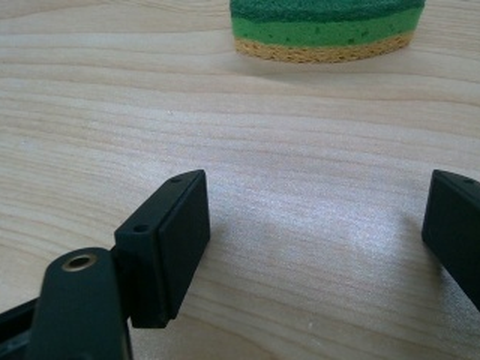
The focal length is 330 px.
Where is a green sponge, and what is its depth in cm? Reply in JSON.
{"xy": [327, 27], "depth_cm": 12.7}
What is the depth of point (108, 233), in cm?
11.0
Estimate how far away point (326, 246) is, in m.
0.11
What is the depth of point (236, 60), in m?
0.15
